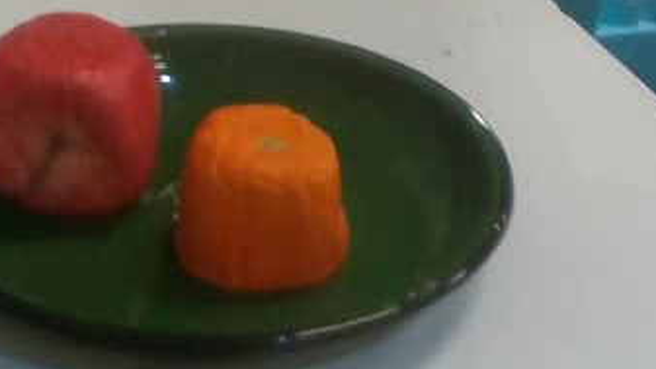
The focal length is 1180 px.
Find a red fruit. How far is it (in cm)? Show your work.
Location: (63, 112)
Opposite edges: (61, 14), (61, 213)
Size in the image = 213 − 14 = 199 px
Real size ≈ 7.4 cm
Distance from the camera = focal length × real size ÷ size in the image = 1180 × 7.4 ÷ 199 = 43.9 cm
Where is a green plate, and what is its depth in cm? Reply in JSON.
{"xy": [428, 180], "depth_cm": 47.1}
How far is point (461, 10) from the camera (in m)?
0.646
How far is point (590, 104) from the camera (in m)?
0.562
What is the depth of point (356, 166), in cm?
48.5
